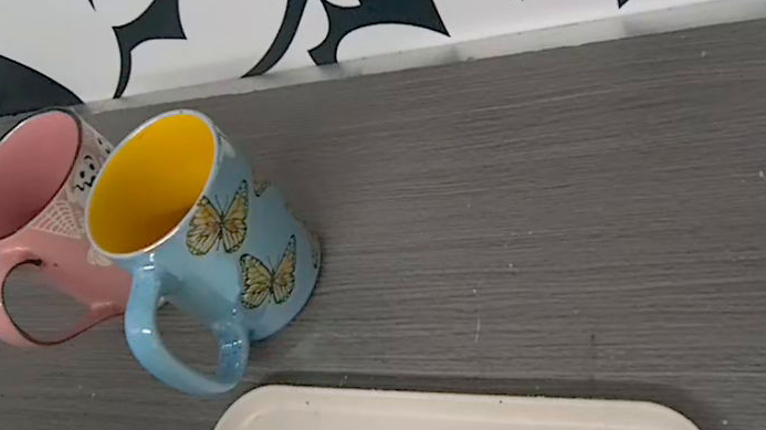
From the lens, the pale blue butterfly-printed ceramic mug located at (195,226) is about 370 millimeters away.
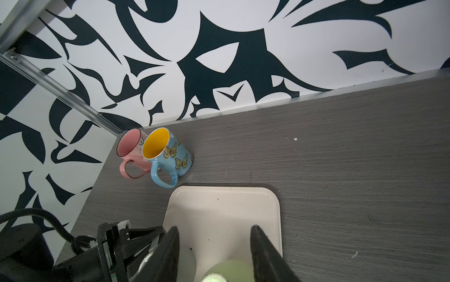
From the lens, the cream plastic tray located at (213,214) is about 357 millimeters away.
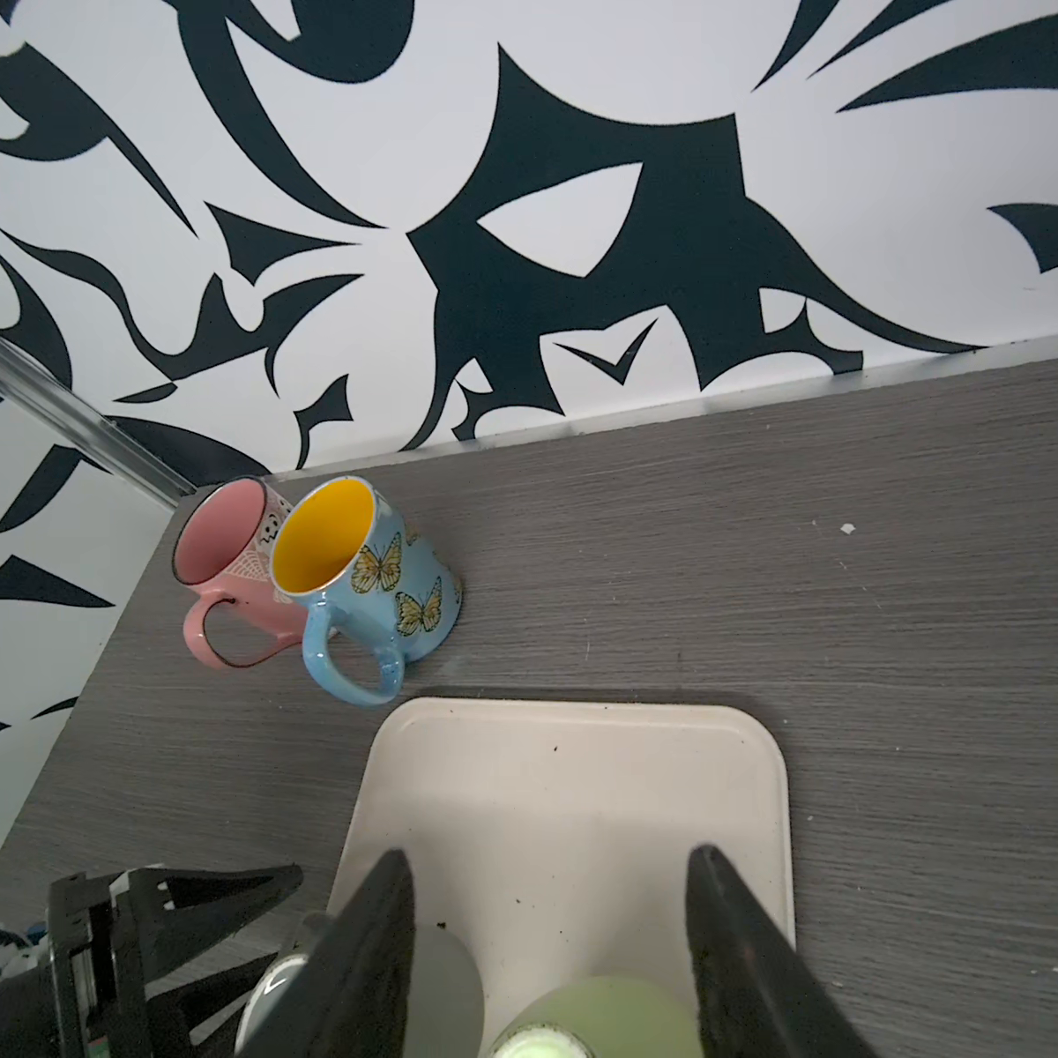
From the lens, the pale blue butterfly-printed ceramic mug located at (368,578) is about 373 millimeters away.
